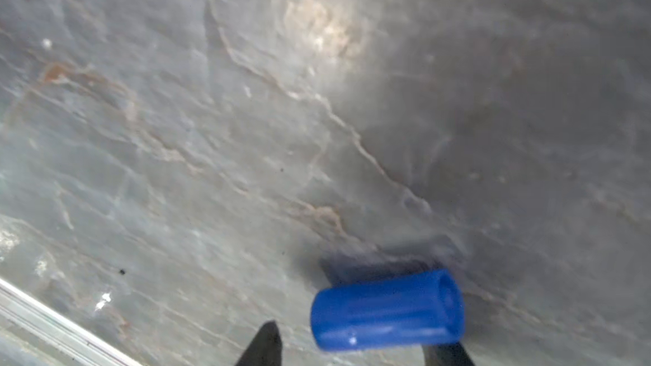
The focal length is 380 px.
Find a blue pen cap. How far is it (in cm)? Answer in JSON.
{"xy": [409, 309], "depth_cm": 8.0}
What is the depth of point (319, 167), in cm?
7.6
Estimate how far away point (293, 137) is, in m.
0.074
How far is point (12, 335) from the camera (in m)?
0.234
